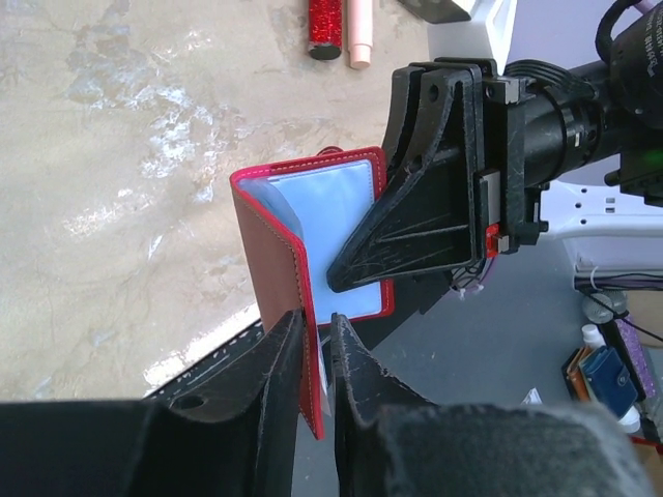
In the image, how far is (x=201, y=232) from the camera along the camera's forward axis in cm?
40.3

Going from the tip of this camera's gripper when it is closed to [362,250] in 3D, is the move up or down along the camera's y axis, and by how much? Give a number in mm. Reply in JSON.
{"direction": "up", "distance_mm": 25}

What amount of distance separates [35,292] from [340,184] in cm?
29.1

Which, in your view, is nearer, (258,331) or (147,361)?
(147,361)

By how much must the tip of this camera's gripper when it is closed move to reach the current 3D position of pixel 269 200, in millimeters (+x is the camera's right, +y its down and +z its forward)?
(-22, -47, 32)

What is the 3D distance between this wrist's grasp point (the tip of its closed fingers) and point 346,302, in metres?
0.078

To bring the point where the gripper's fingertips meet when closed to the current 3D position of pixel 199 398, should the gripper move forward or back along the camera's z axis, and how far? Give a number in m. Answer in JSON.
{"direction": "back", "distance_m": 0.076}

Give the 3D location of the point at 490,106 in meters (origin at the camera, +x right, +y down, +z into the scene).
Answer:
(0.070, -0.067, 0.185)

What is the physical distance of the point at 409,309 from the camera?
0.535 metres

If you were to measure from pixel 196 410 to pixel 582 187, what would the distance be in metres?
0.478

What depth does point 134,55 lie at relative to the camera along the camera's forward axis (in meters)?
0.379

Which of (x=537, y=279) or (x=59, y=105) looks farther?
(x=537, y=279)

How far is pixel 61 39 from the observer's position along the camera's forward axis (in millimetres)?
348

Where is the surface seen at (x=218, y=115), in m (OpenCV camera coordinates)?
(-0.125, -0.142, 0.419)

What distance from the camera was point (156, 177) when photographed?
0.384m

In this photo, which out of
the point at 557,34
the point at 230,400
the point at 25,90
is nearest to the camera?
the point at 230,400

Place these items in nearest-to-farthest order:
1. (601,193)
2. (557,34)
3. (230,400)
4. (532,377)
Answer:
(230,400)
(601,193)
(557,34)
(532,377)

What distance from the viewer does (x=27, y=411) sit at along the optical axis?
0.107 feet

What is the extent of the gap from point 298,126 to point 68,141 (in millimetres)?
230

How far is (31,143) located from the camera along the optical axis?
0.333 m

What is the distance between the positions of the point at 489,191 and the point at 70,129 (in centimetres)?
35.0

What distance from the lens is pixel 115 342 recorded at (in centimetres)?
35.8

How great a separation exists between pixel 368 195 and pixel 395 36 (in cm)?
45.0

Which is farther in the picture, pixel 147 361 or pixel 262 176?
pixel 147 361

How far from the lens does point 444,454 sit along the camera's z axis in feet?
0.101

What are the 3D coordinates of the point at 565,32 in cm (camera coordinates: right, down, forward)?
(34.2, -33.1, 60.2)
